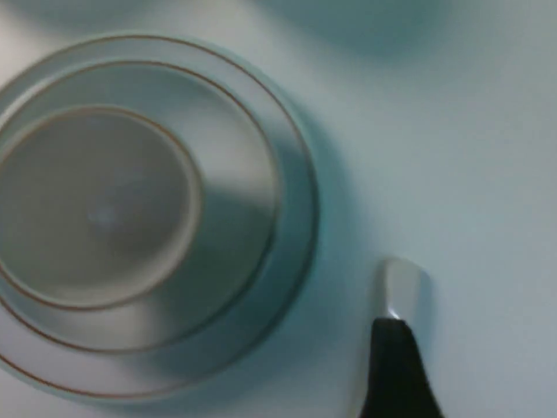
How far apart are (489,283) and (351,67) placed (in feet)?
0.43

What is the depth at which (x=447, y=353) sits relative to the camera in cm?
27.1

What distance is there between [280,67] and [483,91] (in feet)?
0.34

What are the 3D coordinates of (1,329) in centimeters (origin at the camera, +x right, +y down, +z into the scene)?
(-13.2, 5.8, 25.8)

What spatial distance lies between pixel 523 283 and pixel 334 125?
5.06 inches

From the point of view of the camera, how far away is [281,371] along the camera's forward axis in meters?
0.27

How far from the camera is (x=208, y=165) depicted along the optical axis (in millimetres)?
254

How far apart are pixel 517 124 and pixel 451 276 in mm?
85

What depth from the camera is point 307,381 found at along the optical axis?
270 mm

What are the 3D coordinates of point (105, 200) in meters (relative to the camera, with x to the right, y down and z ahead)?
(-0.080, -0.004, 0.250)

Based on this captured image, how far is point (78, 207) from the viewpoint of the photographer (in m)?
0.25

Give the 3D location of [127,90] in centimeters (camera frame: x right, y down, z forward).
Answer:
(-7.1, -5.6, 25.3)

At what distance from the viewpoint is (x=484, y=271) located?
0.27 meters

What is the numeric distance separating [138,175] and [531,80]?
20.2 cm

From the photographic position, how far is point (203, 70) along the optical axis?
25.4 cm

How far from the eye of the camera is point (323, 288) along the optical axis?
269 mm

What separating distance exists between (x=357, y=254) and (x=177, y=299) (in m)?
0.09

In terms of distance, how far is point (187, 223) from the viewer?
25.5cm
